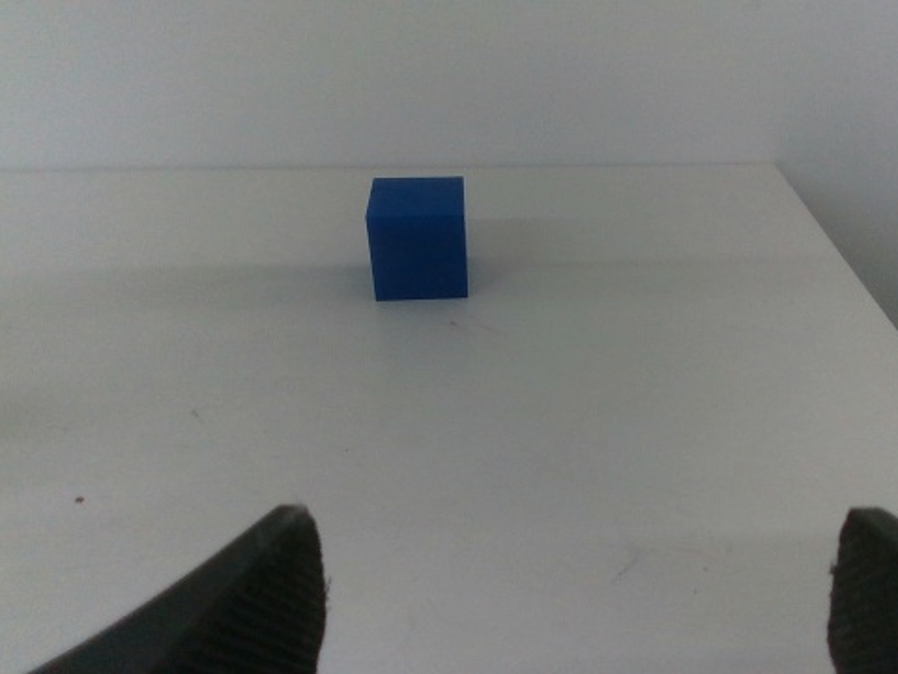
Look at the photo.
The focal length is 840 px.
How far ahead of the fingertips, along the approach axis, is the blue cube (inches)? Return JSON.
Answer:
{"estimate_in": 13.5}
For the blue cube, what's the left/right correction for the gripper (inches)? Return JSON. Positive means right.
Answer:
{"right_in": -2.8}
